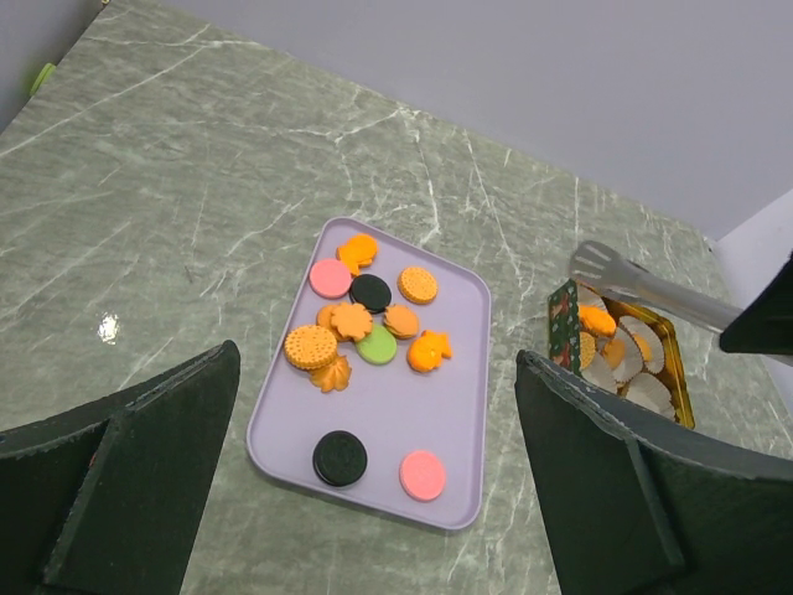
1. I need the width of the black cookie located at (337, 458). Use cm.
4.5 cm.
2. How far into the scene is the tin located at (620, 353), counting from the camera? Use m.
0.621 m.
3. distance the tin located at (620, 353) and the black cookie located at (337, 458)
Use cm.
40.5 cm.
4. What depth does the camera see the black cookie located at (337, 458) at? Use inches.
16.0 in.
